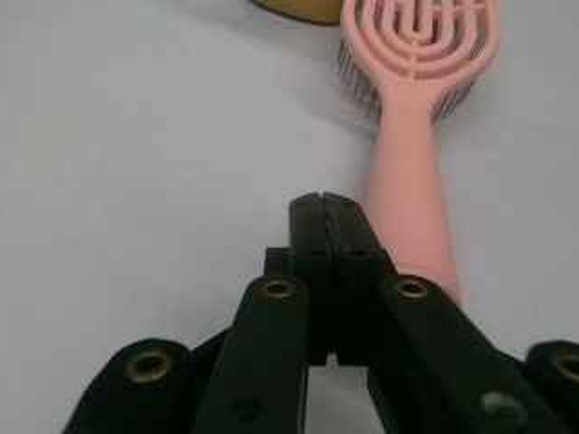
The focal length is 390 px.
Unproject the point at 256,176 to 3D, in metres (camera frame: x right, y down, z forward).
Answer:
(-0.014, -0.017, 0.164)

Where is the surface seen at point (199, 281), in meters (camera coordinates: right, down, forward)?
(-0.030, 0.022, 0.134)

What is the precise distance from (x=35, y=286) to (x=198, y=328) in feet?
0.188

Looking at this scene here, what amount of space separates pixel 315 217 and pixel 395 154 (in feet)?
0.166

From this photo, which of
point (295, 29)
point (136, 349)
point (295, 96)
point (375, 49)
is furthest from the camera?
point (295, 29)

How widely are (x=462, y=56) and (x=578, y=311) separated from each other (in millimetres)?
110

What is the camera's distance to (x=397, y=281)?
2.98 inches

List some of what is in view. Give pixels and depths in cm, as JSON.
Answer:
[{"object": "hairbrush", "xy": [413, 134], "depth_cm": 14.1}]

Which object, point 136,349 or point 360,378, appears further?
point 360,378

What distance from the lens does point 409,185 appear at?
11.9 cm

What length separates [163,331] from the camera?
0.123m

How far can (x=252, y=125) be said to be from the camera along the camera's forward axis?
0.602ft

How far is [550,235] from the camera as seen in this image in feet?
0.499

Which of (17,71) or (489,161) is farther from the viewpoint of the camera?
(17,71)

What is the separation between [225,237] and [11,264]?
0.241 feet

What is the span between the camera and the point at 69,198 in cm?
15.3

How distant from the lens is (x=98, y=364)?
0.381ft

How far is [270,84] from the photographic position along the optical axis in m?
0.204
